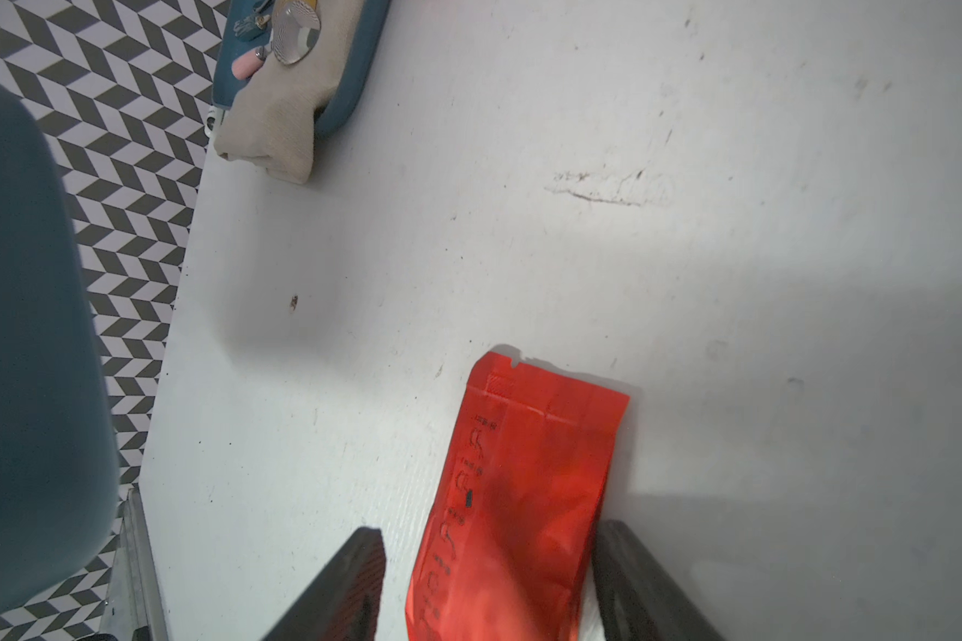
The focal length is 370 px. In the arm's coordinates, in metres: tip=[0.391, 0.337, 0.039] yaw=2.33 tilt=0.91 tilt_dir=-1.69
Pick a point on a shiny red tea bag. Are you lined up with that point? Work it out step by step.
Shiny red tea bag: pixel (533, 467)
Going straight down, the gripper lands at: (483, 521)
Error right in the picture ~ 0.014 m
Error up in the picture ~ 0.015 m
Picture right, in the arm's axes = (cos(yaw), sin(yaw)) = (cos(2.33), sin(2.33)) = (-0.688, 0.725)
Picture up, in the arm's axes = (-sin(yaw), cos(yaw)) = (-0.725, -0.688)
Move = error right * picture right + error up * picture up = 0.014 * (-0.688, 0.725) + 0.015 * (-0.725, -0.688) = (-0.021, 0.000) m
Target = tip + move = (0.391, 0.337) + (-0.021, 0.000) = (0.370, 0.337) m
Length of the move = sqrt((-0.021)**2 + 0.000**2) = 0.021 m
Lined up (within 0.02 m)? 0.021 >= 0.02, so no
